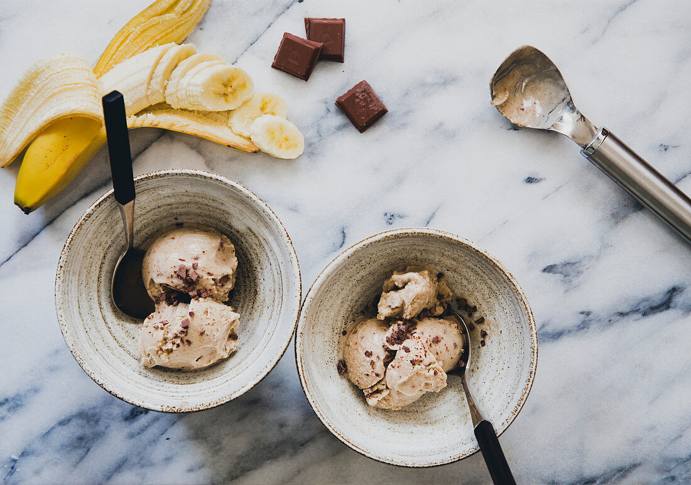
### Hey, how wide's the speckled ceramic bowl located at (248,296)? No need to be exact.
0.15 m.

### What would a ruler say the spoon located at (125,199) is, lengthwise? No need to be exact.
0.14 m.

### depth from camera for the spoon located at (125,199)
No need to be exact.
0.40 m.

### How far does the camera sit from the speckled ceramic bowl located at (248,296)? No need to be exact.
0.45 m.

